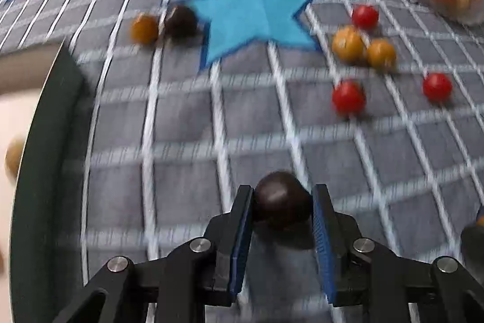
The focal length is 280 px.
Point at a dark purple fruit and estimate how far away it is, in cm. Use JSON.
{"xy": [284, 202], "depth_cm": 11.0}
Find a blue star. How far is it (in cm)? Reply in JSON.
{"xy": [244, 13], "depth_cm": 20.2}
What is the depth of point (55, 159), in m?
0.115
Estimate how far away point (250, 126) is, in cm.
15.1
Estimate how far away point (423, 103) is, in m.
0.178
